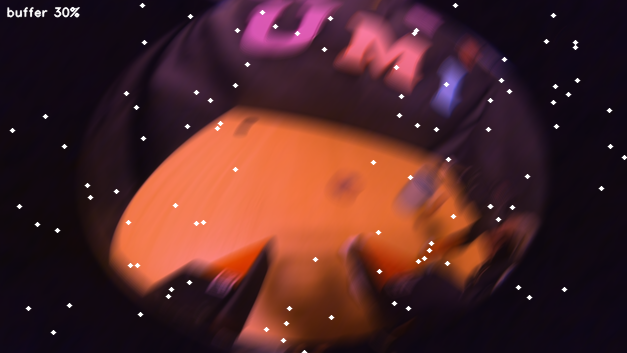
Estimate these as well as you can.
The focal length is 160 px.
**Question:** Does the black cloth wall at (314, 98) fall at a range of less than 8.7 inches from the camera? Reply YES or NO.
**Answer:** NO

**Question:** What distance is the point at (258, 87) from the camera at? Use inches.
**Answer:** 18.2

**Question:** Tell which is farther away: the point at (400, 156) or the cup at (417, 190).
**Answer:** point at (400, 156)

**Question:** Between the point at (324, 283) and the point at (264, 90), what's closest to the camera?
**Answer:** point at (324, 283)

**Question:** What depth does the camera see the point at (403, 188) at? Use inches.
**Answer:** 13.6

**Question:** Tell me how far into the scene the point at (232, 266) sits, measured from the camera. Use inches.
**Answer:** 3.4

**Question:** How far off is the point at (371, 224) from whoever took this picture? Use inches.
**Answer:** 11.1

